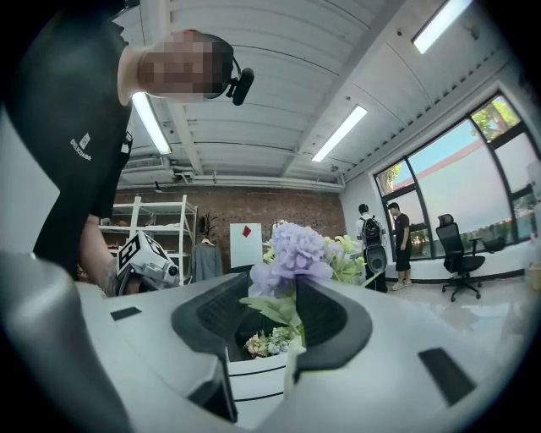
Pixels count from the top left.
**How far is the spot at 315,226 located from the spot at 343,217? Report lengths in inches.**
That's roughly 40.5 inches.

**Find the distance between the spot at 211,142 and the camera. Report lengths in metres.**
Approximately 1.960 metres.

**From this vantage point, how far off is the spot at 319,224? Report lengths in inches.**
It's roughly 124.6 inches from the lens.

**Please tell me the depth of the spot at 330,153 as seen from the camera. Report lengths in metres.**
Close to 2.432 metres.

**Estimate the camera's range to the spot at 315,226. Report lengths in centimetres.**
Approximately 312.4 centimetres.

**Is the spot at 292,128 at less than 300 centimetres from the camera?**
yes

